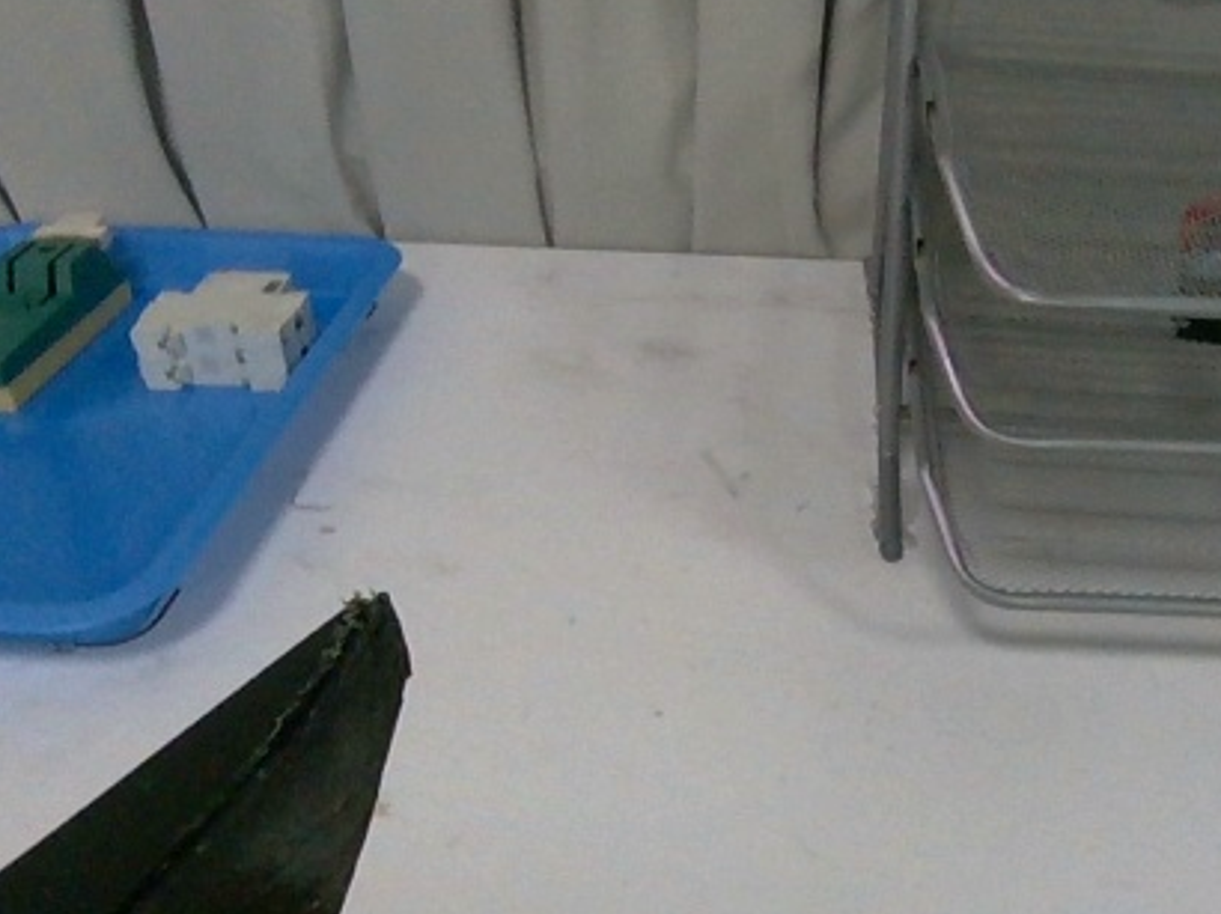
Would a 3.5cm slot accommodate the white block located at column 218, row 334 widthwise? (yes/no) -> No.
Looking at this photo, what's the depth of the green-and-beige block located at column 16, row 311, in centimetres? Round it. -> 60cm.
